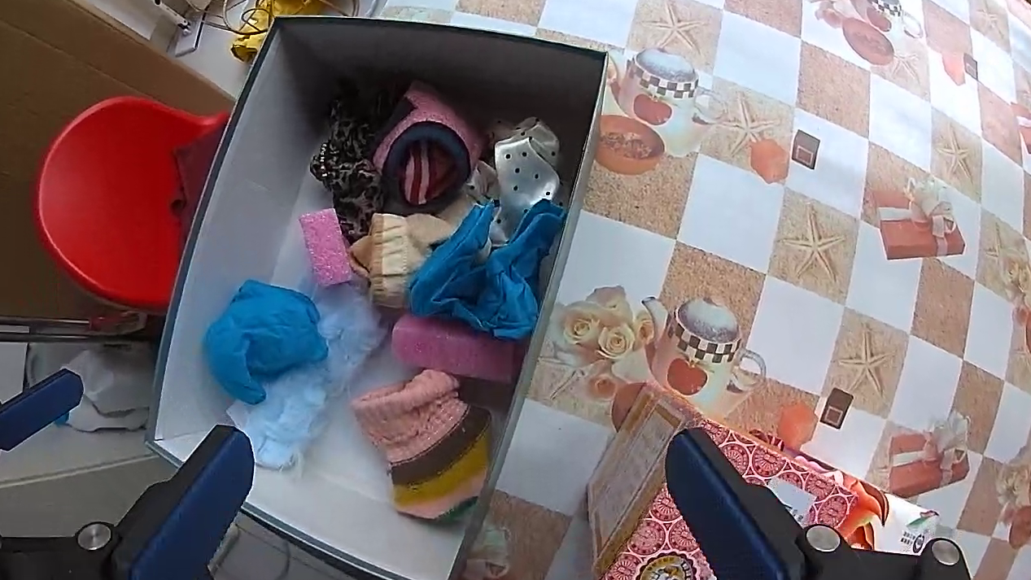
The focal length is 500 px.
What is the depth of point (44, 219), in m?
0.475
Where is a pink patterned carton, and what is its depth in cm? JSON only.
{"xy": [653, 572], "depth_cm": 14.5}
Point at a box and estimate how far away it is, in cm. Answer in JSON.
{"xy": [332, 503], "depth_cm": 28.5}
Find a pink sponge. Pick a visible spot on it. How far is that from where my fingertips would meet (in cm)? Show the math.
Where the fingertips would meet: pixel (461, 424), depth ≈ 12.9 cm
Pink sponge: pixel (323, 234), depth ≈ 29.3 cm
Forward = object depth − fingertip depth = 29.3 − 12.9 = 16.4 cm
Right of the fingertips ≈ -8.2 cm
Down from the fingertips ≈ -6.7 cm
Distance = √(forward² + right² + down²) = √(16.4² + (-8.2)² + (-6.7)²) = 19.5 cm
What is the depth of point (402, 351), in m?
0.284
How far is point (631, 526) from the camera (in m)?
0.157
